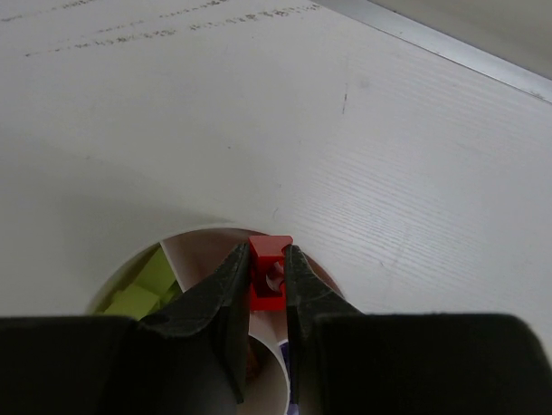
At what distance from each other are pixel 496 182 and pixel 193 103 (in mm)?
257

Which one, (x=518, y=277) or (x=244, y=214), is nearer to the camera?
(x=244, y=214)

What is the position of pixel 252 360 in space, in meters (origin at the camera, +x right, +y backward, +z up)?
(-0.013, -0.192, -0.084)

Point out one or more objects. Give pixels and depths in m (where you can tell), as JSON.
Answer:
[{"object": "dish", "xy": [198, 234]}, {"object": "red lego", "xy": [269, 262], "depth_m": 0.139}]

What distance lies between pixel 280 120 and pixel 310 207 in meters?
0.07

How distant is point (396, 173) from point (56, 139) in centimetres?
26.1

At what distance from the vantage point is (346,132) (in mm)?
282

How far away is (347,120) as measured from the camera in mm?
282

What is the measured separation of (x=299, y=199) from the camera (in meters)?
0.28

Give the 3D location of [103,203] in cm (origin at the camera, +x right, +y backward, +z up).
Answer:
(-12.8, -26.3, 0.3)

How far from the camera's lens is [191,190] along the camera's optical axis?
26.9 cm

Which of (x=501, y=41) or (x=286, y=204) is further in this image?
(x=501, y=41)

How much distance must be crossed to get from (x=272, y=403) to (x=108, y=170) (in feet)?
0.65

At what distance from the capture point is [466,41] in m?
0.31

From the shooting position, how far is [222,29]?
27.3cm

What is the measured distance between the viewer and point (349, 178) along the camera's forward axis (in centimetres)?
28.1

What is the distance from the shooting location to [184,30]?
270mm
